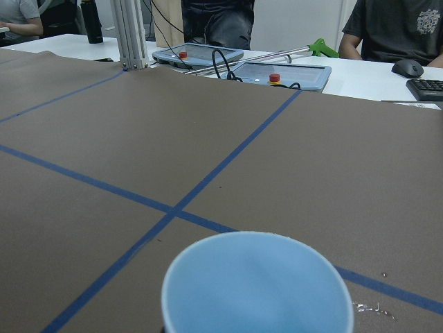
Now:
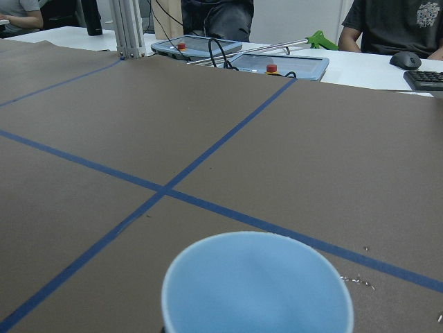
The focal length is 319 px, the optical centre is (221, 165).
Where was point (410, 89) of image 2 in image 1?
[415, 100]
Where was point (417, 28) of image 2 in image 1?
[418, 34]
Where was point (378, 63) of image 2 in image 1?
[380, 71]
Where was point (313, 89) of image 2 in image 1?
[319, 101]
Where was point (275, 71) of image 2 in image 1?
[278, 81]
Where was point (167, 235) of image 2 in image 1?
hidden
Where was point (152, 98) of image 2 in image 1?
[157, 112]
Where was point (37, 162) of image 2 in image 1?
[44, 181]
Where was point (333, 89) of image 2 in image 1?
[339, 101]
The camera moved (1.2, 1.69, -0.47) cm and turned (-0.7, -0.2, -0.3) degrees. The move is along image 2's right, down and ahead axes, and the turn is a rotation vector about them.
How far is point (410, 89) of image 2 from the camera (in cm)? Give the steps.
Same point in image 1: (415, 100)
Lens distortion: small
With the camera's turn undone = (415, 100) rotated by (0.7, 0.2, 0.3) degrees = (417, 97)
Parallax in y = 97 - 89 = 8 px, too small to triangulate
Depth by eye ≈ 82.1 cm
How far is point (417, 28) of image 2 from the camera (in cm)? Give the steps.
Same point in image 1: (418, 34)
Lens distortion: small
With the camera's turn undone = (418, 34) rotated by (0.7, 0.2, 0.3) degrees = (421, 30)
Parallax in x = 421 - 417 = 4 px, too small to triangulate
Depth by eye ≈ 135.4 cm
